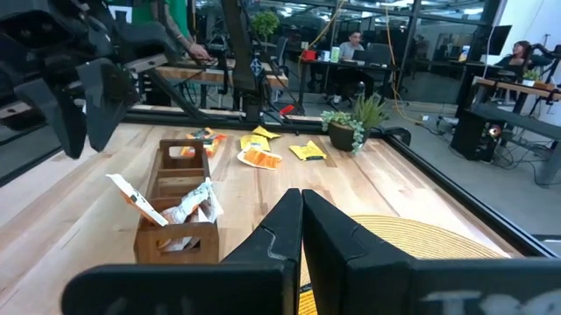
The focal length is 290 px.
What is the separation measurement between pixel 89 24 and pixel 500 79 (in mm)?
4098

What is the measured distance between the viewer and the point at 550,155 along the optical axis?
268.1 cm

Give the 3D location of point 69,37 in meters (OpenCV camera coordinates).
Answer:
(-0.187, -0.106, 0.253)

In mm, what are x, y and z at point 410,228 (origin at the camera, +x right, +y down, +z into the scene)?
(189, 106, 407)

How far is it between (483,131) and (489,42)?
4.588ft

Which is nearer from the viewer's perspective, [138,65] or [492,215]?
[138,65]

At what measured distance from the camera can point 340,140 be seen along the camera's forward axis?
666mm

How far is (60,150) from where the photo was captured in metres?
0.541

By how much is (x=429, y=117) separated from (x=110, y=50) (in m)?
4.813

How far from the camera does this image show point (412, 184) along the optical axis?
54.5 cm

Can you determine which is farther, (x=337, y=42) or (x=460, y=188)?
(x=337, y=42)

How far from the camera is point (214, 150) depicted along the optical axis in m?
0.603

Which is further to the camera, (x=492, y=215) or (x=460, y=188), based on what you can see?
(x=460, y=188)

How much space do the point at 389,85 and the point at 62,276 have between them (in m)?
4.847

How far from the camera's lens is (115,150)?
22.20 inches

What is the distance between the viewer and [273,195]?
0.462 meters

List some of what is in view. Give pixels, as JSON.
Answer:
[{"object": "dark brown tray", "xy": [175, 206]}]

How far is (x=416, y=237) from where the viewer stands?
0.389 m
